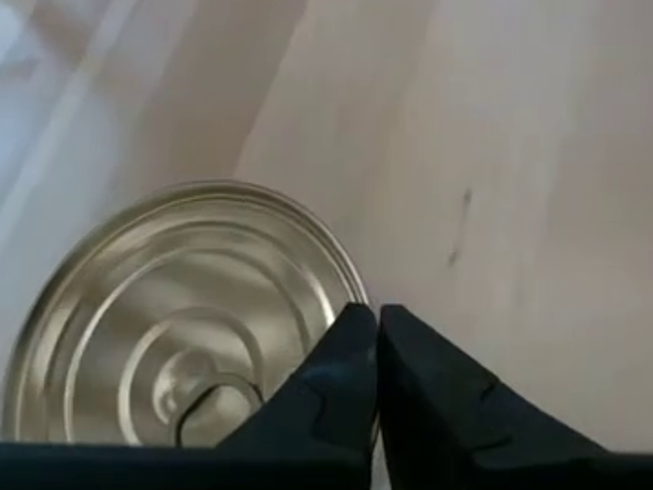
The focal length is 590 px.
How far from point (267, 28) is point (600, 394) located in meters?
0.154

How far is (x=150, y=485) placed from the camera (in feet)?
0.110

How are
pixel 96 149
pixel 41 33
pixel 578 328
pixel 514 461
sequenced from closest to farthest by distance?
pixel 514 461 → pixel 578 328 → pixel 96 149 → pixel 41 33

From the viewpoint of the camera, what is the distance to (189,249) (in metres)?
0.155

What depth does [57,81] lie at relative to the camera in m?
0.232

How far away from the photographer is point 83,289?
0.156 m

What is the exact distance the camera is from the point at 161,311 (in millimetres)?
157

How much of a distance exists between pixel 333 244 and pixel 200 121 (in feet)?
0.258

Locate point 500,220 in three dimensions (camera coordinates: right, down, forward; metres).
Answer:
(0.044, -0.006, 0.152)

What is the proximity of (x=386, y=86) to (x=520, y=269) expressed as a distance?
0.070m

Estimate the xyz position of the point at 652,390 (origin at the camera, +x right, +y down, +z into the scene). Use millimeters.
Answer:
(69, 31, 128)

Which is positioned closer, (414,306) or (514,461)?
(514,461)

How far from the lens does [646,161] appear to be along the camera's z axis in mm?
146

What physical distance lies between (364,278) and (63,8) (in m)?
0.191

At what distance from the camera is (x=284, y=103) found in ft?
0.622

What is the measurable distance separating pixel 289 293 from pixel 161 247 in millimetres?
36

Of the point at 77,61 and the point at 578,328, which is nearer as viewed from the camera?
the point at 578,328

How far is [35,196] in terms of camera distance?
0.694 feet

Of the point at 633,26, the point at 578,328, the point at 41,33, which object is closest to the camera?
the point at 578,328

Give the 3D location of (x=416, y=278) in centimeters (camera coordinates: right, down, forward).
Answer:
(2.3, 0.9, 15.4)

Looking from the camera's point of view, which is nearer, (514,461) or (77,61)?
(514,461)

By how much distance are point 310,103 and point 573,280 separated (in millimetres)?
94

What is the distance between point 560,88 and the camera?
0.527 ft
